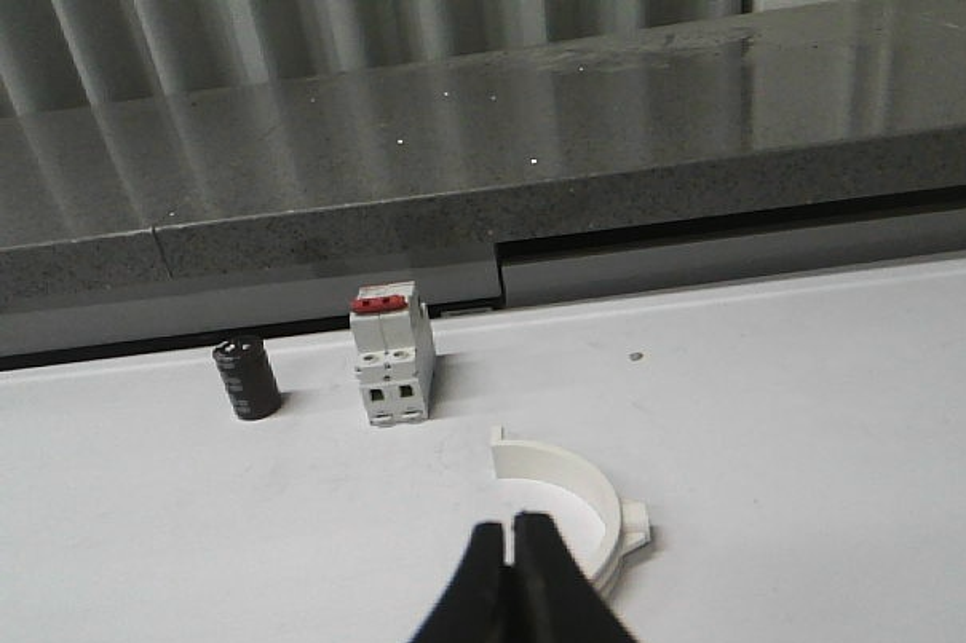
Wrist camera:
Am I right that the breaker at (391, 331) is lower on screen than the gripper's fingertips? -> no
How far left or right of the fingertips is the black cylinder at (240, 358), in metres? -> left: 0.166 metres
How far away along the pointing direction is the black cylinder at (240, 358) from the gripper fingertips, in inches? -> 13.8 inches
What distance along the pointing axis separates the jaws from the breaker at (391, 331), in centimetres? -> 33.5 centimetres
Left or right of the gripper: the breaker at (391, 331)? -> left
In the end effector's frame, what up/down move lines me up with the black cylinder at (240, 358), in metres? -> down: 0.093 metres
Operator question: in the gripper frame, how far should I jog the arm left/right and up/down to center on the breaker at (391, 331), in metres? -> left: 0.072 metres, then down: 0.071 metres
